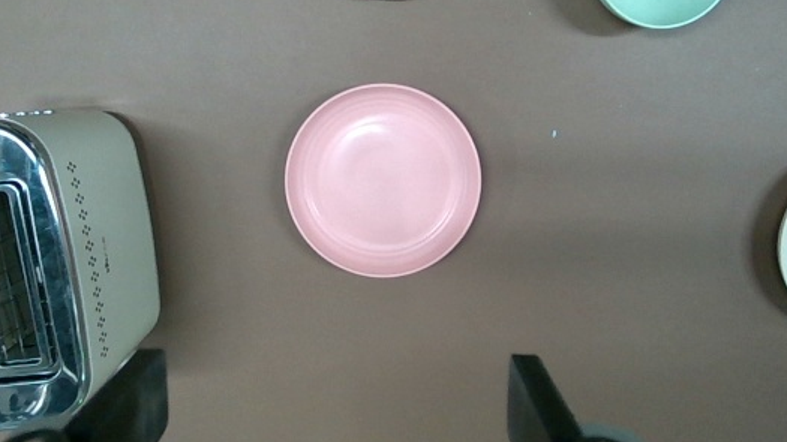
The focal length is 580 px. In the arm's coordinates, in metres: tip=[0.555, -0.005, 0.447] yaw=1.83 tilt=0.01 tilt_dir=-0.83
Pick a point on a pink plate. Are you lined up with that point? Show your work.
Pink plate: pixel (381, 182)
Going straight down, the gripper lands at: (370, 186)
Error right in the picture ≈ 0.011 m
Error up in the picture ≈ 0.004 m
Picture right, in the arm's axes = (cos(yaw), sin(yaw)) = (cos(1.83), sin(1.83)) = (-0.256, 0.967)
Picture up, in the arm's axes = (-sin(yaw), cos(yaw)) = (-0.967, -0.256)
Move = error right · picture right + error up · picture up = 0.011 · (-0.256, 0.967) + 0.004 · (-0.967, -0.256) = (-0.007, 0.010) m
Goal = tip + move = (0.555, -0.005) + (-0.007, 0.010) = (0.548, 0.005) m
Distance to move = √((-0.007)² + 0.010²) = 0.012 m
Lined up (within 0.02 m)? 0.012 < 0.02, so yes
